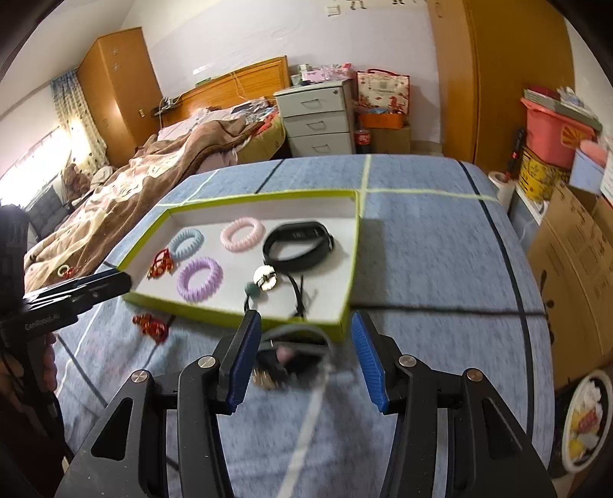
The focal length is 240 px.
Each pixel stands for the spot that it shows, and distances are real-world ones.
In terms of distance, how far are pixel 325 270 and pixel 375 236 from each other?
0.063 m

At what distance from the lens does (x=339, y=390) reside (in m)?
0.132

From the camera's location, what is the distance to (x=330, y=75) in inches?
45.89

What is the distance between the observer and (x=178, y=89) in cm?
161.4

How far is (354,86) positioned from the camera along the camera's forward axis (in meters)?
1.217

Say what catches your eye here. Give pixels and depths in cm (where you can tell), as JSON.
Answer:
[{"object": "tray", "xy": [233, 294], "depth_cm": 20.4}, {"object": "brown blanket", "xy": [146, 188], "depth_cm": 66.2}, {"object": "beaded black cord", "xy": [276, 289]}]

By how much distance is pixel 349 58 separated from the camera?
1160 millimetres

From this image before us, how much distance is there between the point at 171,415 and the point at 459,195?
370mm

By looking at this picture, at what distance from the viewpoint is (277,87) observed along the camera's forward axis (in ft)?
4.474

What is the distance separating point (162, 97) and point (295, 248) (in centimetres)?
265.9

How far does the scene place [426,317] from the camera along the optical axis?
15.1cm

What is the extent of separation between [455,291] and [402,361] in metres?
0.118

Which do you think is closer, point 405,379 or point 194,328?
point 405,379

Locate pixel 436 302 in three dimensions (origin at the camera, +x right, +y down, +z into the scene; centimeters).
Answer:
(10.0, 3.4, 15.7)

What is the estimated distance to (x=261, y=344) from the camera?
149 millimetres

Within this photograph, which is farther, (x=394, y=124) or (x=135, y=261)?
(x=394, y=124)

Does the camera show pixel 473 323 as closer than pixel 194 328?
Yes

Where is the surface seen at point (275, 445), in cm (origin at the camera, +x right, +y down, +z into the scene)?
(-1.8, 11.6, 11.1)
